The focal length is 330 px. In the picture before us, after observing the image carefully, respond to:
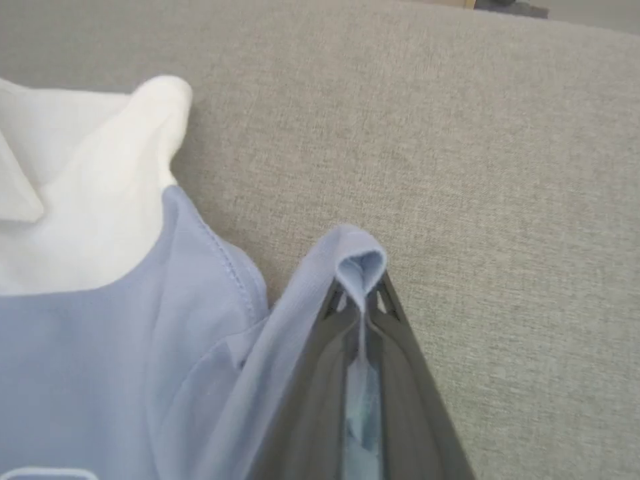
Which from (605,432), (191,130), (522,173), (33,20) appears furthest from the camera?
(33,20)

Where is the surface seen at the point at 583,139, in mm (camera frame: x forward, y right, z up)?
(162, 141, 54)

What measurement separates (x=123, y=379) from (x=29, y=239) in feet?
0.263

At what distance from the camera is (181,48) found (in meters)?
0.207

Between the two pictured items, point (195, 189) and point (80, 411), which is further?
point (195, 189)

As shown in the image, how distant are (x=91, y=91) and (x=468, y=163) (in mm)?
219

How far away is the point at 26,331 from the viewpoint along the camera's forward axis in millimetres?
141

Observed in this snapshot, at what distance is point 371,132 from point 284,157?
0.048 m

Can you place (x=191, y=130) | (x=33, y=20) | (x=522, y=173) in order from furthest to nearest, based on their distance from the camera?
(x=33, y=20) → (x=191, y=130) → (x=522, y=173)

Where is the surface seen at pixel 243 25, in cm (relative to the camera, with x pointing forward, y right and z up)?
(21.1, -4.9, 13.7)

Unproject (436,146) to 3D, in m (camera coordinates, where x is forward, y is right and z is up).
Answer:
(0.166, 0.061, 0.049)

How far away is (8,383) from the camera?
5.28 inches

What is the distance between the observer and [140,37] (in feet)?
0.705

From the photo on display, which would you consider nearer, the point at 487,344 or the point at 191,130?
the point at 487,344

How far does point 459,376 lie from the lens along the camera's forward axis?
13.2 cm

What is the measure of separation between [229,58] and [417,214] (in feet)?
0.485

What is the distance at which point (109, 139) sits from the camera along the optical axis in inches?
6.30

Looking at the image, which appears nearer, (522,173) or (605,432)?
(605,432)

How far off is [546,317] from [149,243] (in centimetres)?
17.6

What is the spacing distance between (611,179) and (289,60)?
0.189 meters

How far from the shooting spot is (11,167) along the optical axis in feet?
0.488

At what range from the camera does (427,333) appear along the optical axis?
13.8cm

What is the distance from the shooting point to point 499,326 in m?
0.136
